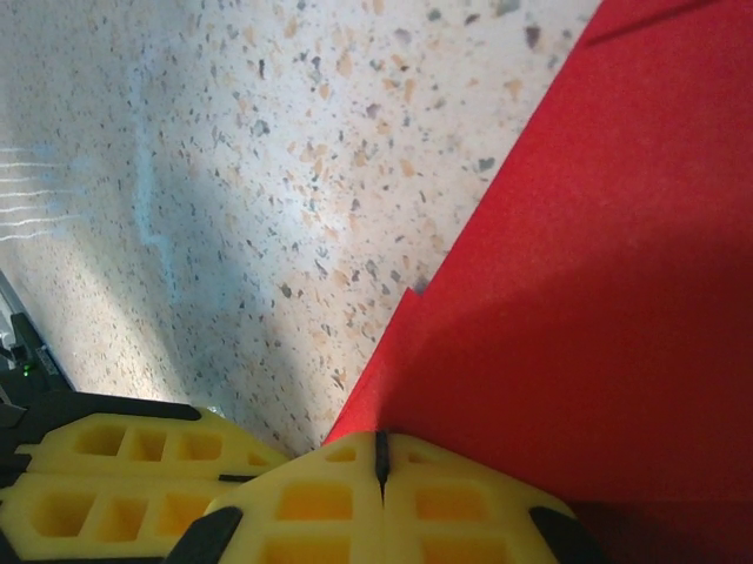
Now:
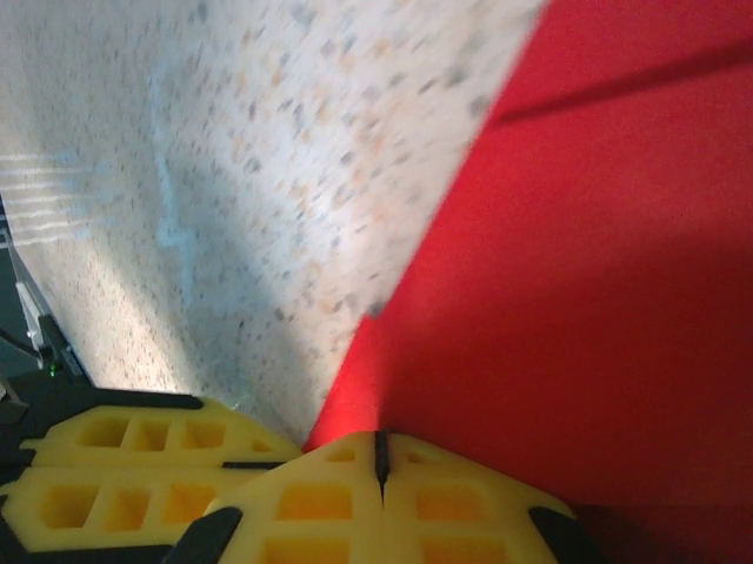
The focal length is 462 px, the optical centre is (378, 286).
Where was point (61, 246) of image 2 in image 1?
[38, 238]
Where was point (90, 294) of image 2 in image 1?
[69, 288]
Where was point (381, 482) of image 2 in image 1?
on the gripper
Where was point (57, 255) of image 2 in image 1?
[32, 248]
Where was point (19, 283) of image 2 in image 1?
out of view
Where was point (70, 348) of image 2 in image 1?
[45, 347]
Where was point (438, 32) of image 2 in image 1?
out of view
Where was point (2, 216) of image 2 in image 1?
out of view
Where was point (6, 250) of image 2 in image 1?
out of view
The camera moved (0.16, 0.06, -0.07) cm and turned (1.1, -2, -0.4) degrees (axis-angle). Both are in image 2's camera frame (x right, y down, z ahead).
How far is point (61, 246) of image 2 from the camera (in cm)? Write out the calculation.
In image 1: (38, 238)
Lens distortion: small
With the camera's turn undone = (38, 238) rotated by (-1.1, 2, 0.4) degrees = (63, 246)
Disparity in x = 63 - 61 = 2 px, too small to triangulate
Depth: about 31.6 cm
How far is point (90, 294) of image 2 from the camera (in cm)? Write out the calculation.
In image 1: (69, 288)
Lens distortion: small
With the camera's turn undone = (69, 288) rotated by (-1.1, 2, 0.4) degrees = (92, 295)
Disparity in x = 92 - 90 = 2 px, too small to triangulate
Depth: about 28.6 cm
